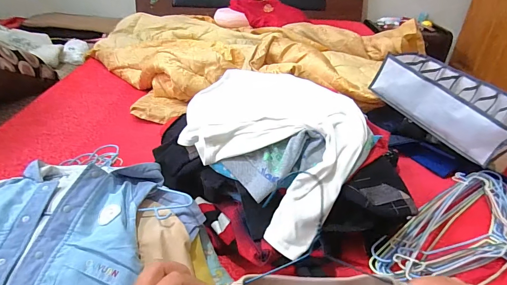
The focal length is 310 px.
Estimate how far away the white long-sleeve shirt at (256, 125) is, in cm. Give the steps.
Edge pixels: (193, 97), (316, 234)
Real size ≈ 36.8 cm
Apparent size = √((316 - 193)² + (234 - 97)²) = 184 px
Depth = focal length × real size / apparent size = 310 × 36.8 / 184 = 62.0 cm
